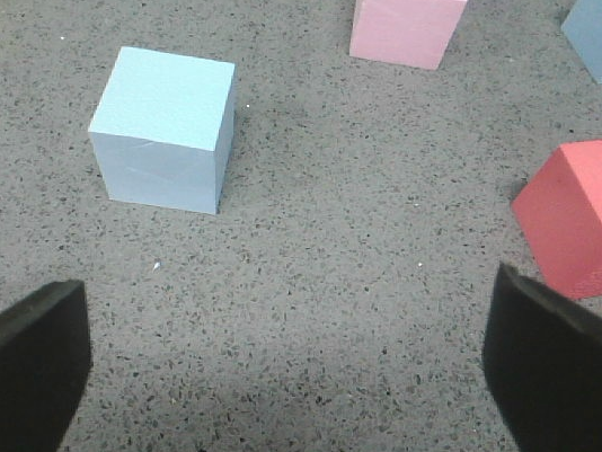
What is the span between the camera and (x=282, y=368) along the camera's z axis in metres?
0.272

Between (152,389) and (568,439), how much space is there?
0.700 ft

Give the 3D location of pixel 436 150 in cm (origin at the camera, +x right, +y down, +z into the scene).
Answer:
(8.5, -4.8, 34.8)

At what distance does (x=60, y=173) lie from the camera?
31.0 cm

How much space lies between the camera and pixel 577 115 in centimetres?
37.6

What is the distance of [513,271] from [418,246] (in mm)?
217

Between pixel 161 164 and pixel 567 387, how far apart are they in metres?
0.224

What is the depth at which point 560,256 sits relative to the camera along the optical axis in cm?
29.4

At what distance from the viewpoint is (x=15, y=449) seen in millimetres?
77

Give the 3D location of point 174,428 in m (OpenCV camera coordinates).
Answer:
(-0.057, 0.090, 0.254)

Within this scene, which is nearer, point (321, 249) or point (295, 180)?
point (321, 249)

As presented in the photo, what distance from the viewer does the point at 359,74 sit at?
373 mm

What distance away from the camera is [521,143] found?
0.358 metres

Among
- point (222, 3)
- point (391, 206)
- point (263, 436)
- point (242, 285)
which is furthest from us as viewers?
point (222, 3)

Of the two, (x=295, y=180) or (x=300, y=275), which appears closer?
(x=300, y=275)

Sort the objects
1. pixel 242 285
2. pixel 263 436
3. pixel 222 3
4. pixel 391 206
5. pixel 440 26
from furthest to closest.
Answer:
pixel 222 3 > pixel 440 26 > pixel 391 206 > pixel 242 285 > pixel 263 436

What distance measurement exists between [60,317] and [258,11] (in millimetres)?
351

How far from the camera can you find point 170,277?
0.942 ft

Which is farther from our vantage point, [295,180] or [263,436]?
[295,180]

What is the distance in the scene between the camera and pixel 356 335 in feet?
0.931

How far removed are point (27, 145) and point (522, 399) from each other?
1.004 feet

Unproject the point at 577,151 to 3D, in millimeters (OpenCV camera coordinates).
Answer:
(139, -38, 281)

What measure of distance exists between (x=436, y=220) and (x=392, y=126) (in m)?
0.071
